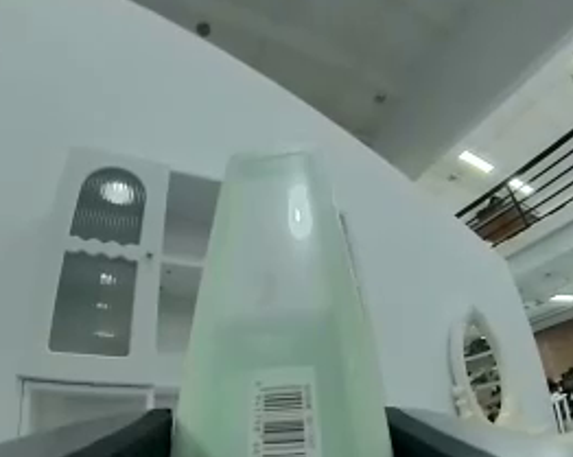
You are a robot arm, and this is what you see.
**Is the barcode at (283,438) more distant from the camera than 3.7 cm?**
Yes

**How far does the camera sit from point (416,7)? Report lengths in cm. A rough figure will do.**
408 cm

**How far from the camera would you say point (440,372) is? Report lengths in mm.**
1441 mm

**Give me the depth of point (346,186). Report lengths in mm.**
1821 mm

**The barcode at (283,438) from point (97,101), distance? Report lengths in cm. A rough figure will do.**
159 cm

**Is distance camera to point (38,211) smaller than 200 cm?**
Yes

